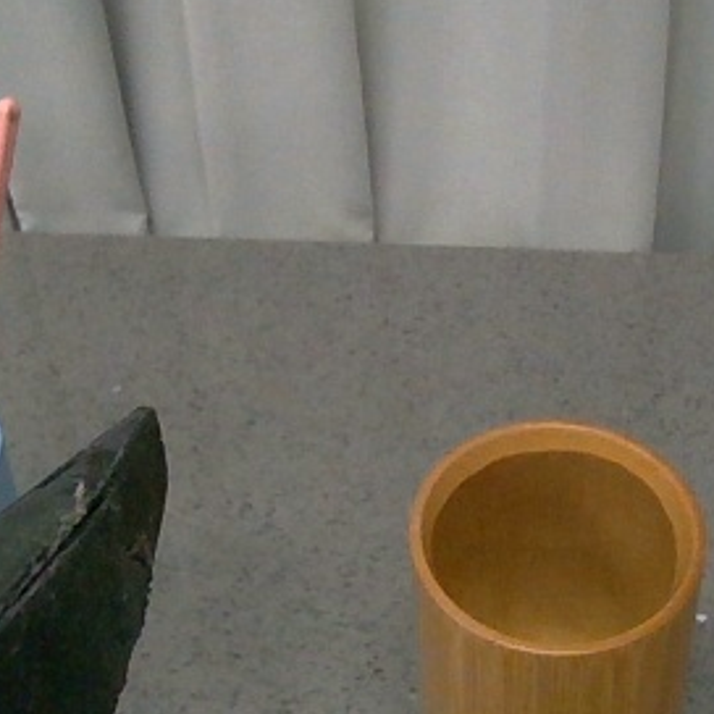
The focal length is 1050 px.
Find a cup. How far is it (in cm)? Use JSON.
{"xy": [557, 542], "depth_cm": 33.9}
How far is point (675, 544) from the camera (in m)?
0.289
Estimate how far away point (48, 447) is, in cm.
49.2
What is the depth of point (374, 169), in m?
0.642
